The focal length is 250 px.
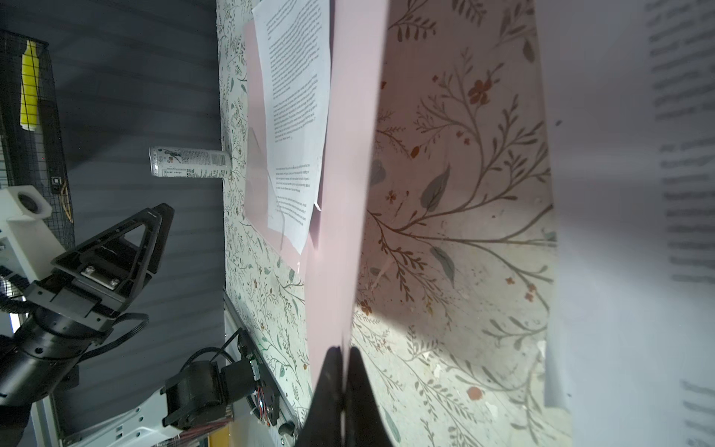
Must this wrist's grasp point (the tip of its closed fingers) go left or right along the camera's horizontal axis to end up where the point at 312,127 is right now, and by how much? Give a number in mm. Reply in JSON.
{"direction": "left", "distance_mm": 35}

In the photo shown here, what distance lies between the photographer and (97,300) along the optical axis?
224 mm

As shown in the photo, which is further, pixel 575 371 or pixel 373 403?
pixel 575 371

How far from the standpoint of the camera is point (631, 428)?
104mm

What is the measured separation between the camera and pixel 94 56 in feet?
1.65

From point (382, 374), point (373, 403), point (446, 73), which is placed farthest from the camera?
point (382, 374)

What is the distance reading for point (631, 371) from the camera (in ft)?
0.34

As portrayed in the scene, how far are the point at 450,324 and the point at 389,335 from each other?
6.3cm

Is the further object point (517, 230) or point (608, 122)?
point (517, 230)

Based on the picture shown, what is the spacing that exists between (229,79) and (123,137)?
0.881 ft

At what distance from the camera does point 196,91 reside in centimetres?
61.6

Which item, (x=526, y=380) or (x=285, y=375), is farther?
(x=285, y=375)

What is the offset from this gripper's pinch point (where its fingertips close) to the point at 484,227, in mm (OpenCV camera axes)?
(82, -45, 50)

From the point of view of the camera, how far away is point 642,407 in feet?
0.33

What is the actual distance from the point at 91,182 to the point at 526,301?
0.76 m

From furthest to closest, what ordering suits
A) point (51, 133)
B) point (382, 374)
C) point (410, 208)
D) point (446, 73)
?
point (51, 133) → point (382, 374) → point (410, 208) → point (446, 73)

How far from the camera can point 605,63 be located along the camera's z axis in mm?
103

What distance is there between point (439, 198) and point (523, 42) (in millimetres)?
85

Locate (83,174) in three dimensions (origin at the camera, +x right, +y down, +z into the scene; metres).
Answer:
(-0.548, -0.086, 0.525)

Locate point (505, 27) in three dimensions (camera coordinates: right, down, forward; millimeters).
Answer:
(83, -92, 129)

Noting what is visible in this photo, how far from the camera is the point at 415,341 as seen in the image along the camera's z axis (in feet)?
0.63

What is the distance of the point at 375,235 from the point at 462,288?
0.08 m

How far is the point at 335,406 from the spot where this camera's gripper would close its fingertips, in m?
0.03

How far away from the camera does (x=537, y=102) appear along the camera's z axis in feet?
0.40

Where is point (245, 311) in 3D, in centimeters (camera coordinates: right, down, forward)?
(-22.5, 19.8, 56.7)

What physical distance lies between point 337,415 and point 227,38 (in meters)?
0.65

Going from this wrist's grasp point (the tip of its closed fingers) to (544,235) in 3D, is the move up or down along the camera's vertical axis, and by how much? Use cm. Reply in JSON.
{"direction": "up", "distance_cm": 4.2}
